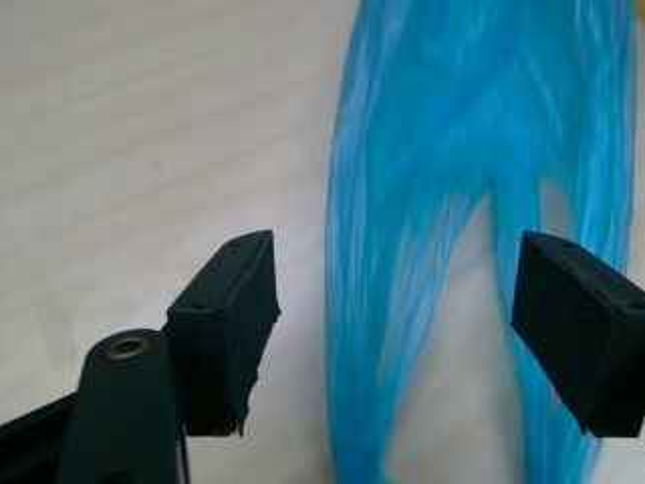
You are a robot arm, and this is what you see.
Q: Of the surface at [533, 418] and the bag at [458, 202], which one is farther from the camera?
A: bag at [458, 202]
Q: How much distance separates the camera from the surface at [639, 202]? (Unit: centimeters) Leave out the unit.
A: 17.9
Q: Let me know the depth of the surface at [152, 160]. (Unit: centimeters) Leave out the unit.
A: 21.5
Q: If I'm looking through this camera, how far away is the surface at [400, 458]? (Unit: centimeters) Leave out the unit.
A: 13.8
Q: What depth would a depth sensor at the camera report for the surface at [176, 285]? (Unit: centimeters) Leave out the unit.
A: 17.8
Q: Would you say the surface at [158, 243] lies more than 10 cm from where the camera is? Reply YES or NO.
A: YES.
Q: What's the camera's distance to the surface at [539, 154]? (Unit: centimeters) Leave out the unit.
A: 19.1
